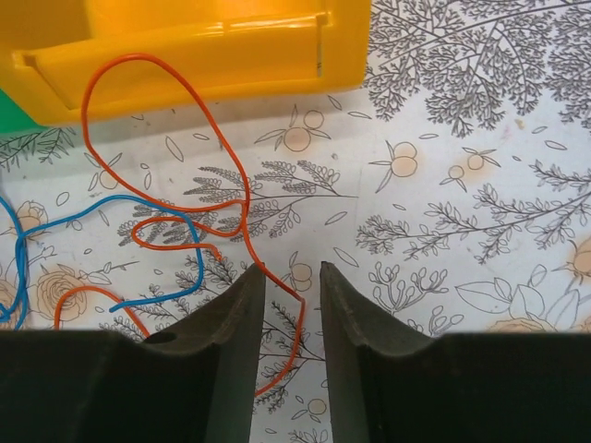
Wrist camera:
What's the z-distance of the spot at (11, 124) from the camera in cm? A rough figure will do. ~13 cm
what's the real distance the spot at (321, 266) to the spot at (11, 124)
I need it in cm. A rough figure will do. ~13 cm
What's the z-distance of the spot at (97, 36) from the camera in cm? A rough figure will do. ~15 cm
Tell me the distance between the camera and the spot at (260, 240). I need it in cm. A rough figure will do. ~17 cm
What distance is the spot at (396, 249) from the camera at in cm? A rough figure will do. ~16 cm
